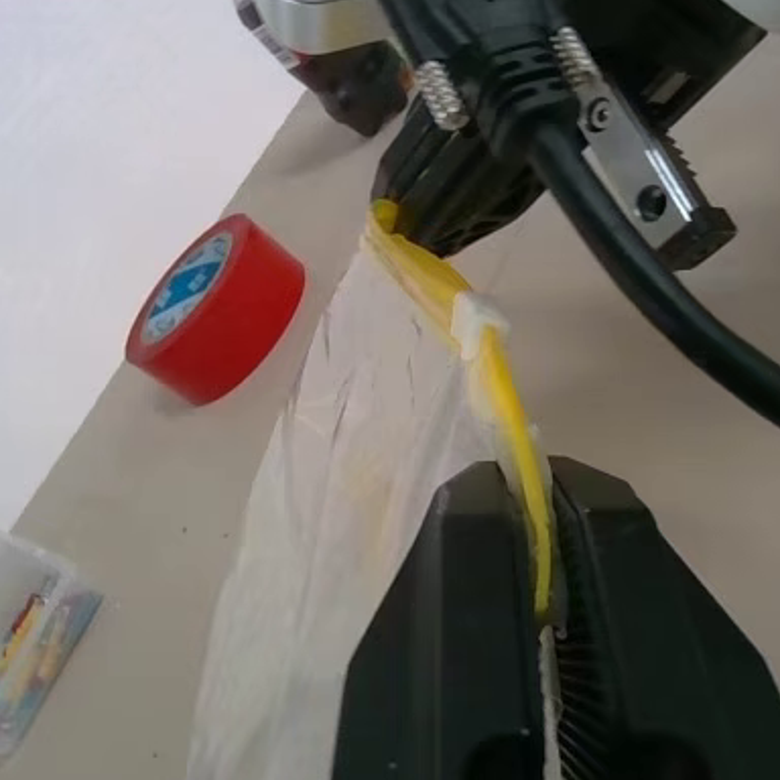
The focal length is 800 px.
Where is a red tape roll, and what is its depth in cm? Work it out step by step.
Location: (218, 309)
Endpoints: (165, 383), (272, 240)
Apparent size = √((272 − 165)² + (383 − 240)²) = 179 px
True size ≈ 10.5 cm
Depth = focal length × true size ÷ apparent size = 800 × 10.5 ÷ 179 = 46.9 cm
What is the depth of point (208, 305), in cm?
44.1
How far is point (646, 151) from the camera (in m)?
0.131
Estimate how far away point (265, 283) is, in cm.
45.8
